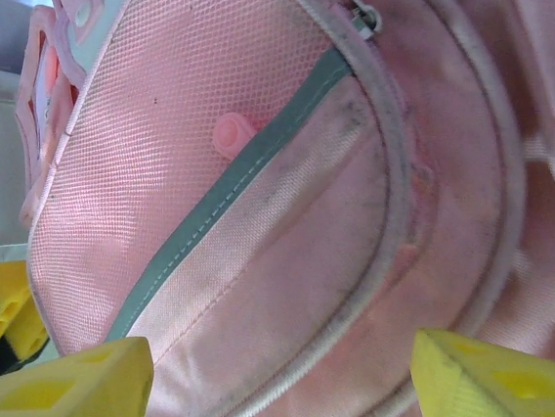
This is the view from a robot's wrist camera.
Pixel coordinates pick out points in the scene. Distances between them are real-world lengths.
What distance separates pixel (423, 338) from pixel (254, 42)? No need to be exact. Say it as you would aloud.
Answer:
ten centimetres
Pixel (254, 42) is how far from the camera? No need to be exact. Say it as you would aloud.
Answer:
twelve centimetres
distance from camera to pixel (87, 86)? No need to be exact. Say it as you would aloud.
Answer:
seventeen centimetres
